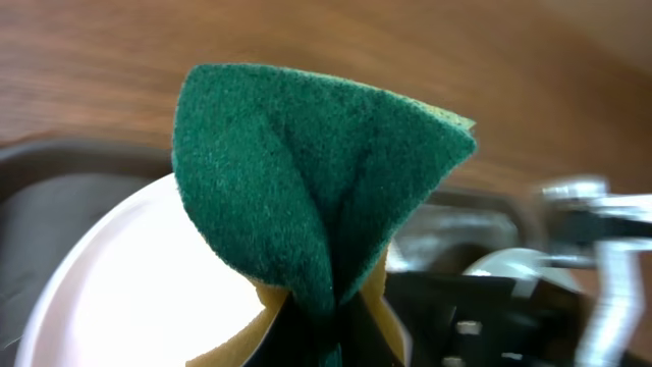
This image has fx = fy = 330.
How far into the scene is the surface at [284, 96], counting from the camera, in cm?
8.0 cm

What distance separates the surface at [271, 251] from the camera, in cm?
7.9 cm

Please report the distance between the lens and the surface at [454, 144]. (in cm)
8.0 cm

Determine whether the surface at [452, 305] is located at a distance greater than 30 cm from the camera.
no

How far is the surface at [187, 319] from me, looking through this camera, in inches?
6.7 in

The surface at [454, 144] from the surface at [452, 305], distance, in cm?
12.0 cm

